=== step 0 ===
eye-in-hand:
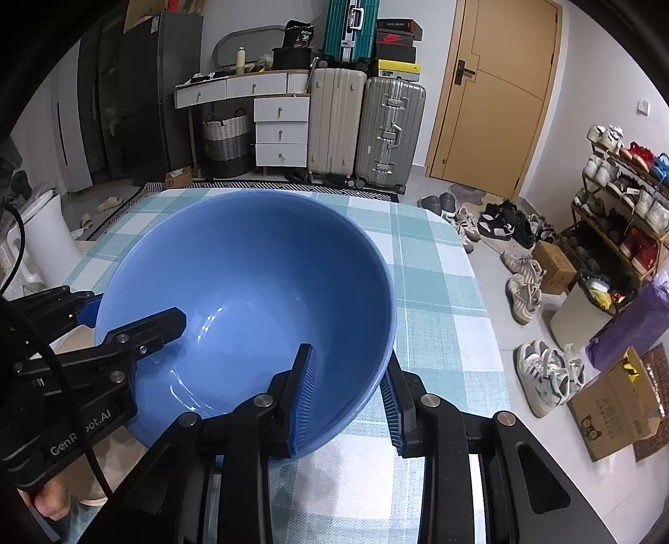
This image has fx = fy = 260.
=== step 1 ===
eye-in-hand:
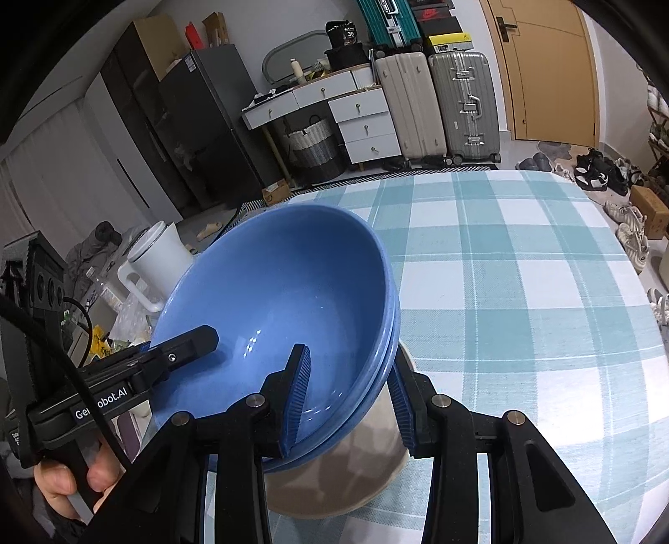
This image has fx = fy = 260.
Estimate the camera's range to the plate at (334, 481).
Approximately 171 mm.
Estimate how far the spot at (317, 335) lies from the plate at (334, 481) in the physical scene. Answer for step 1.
Approximately 131 mm.
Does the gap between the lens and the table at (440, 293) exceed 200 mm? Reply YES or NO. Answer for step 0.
YES.
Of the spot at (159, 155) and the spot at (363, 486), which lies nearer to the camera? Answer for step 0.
The spot at (363, 486).
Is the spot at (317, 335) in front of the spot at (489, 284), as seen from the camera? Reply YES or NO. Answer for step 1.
YES.
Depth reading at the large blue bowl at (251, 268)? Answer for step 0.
Approximately 200 mm.
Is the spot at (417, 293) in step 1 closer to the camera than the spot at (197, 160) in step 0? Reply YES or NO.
YES.
